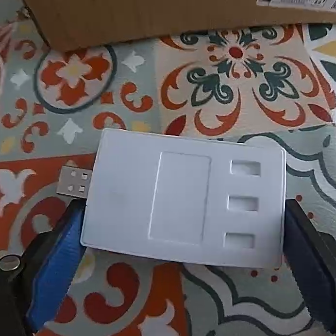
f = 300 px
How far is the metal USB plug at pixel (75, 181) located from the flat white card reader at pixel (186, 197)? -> Approximately 5.8 cm.
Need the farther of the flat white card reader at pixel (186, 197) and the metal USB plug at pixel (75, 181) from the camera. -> The metal USB plug, it's more distant.
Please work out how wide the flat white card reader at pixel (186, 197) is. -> That'd be about 4.7 cm.
